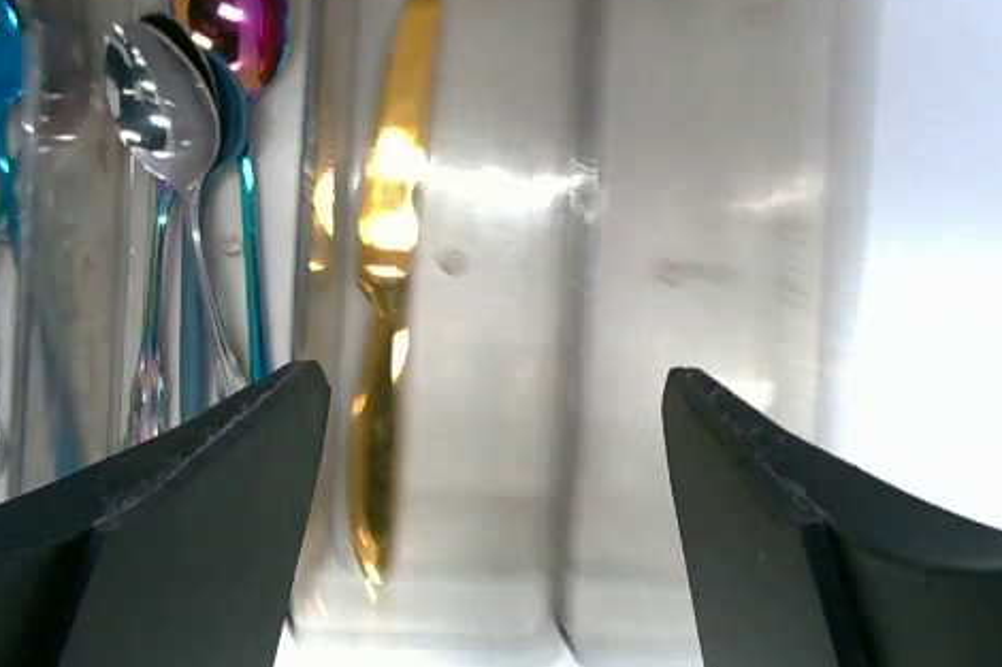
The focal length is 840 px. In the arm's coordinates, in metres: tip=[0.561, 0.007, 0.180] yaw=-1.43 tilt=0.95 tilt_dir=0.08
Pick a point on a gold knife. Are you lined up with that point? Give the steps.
Gold knife: at (389, 220)
Where the gripper would land, going straight down: (476, 361)
Gap right in the image: about -0.032 m
Gap up in the image: about 0.050 m
Image right, in the arm's axes = (cos(yaw), sin(yaw)) = (cos(-1.43), sin(-1.43)) = (0.140, -0.990)
Image up, in the arm's axes = (-sin(yaw), cos(yaw)) = (0.990, 0.140)
Move = gap right * image right + gap up * image up = -0.032 * (0.140, -0.990) + 0.050 * (0.990, 0.140) = (0.045, 0.039) m
Target = tip + move = (0.561, 0.007) + (0.045, 0.039) = (0.606, 0.046) m
Distance to move = sqrt(0.045^2 + 0.039^2) = 0.060 m
Lined up (within 0.02 m)? 0.060 >= 0.02, so no
